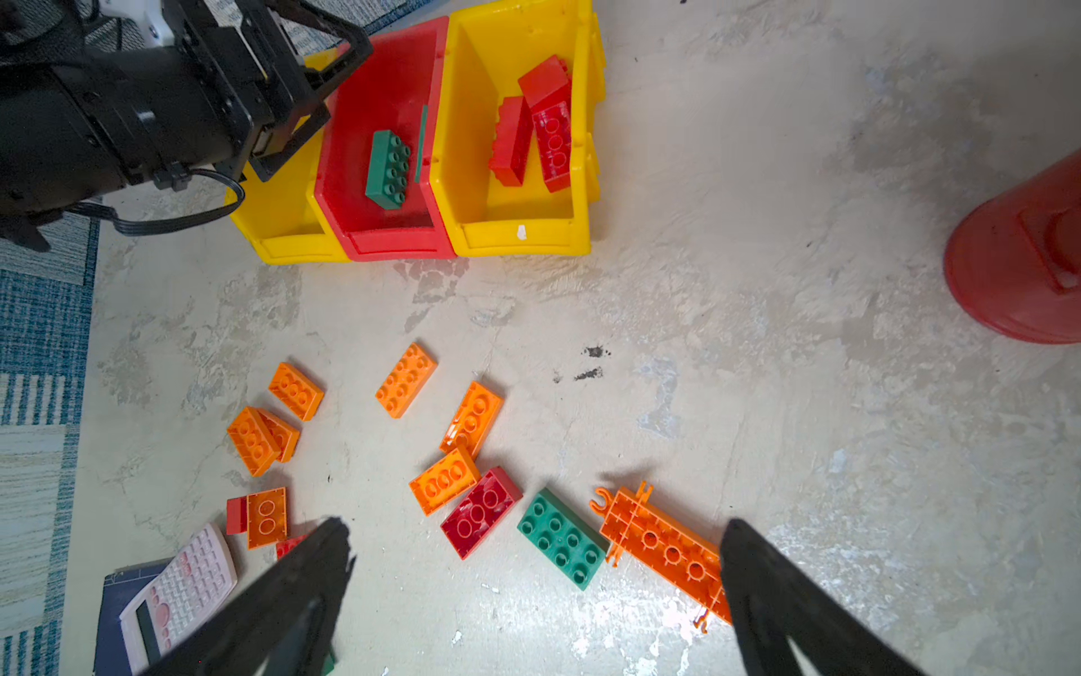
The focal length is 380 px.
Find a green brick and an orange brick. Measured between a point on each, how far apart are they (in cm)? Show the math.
Green brick: at (557, 531), depth ≈ 28.5 cm
Orange brick: at (407, 378), depth ≈ 35.6 cm
Difference across the image ≈ 16.8 cm
Depth difference = 35.6 - 28.5 = 7.1 cm
Total distance = sqrt(difference across the image^2 + depth difference^2) = sqrt(16.8^2 + 7.1^2) = 18.2 cm
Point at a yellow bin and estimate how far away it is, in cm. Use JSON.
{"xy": [504, 36], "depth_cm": 31.6}
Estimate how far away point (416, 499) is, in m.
0.330
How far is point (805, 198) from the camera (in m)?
0.280
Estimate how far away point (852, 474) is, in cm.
24.8
